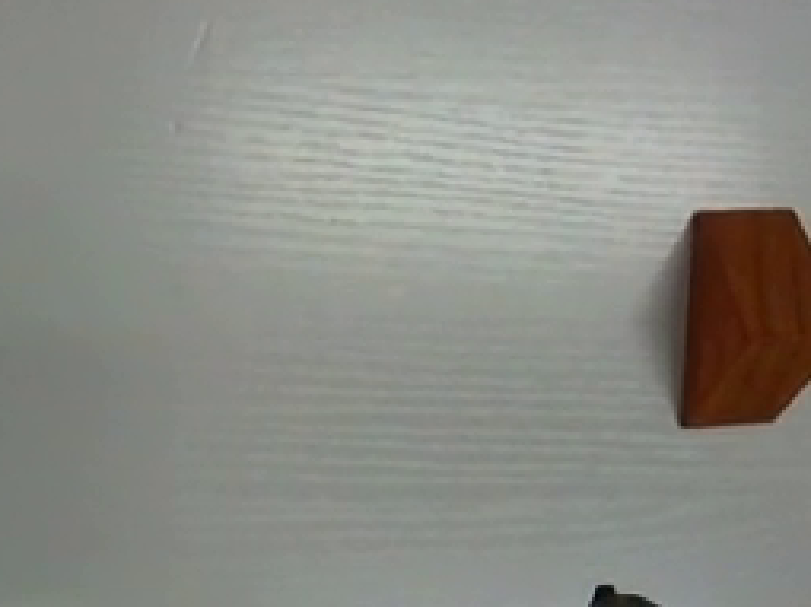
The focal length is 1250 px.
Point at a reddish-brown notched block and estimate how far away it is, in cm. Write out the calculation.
Location: (764, 335)
Opposite edges: (764, 211), (764, 421)
Span in pixels = 421 - 211 = 210 px
True span ≈ 5.6 cm
Distance from the camera = focal length × true span / span in pixels = 1250 × 5.6 / 210 = 33.3 cm
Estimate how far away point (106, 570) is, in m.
0.316
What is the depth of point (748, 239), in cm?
32.0
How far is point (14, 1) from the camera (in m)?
0.278
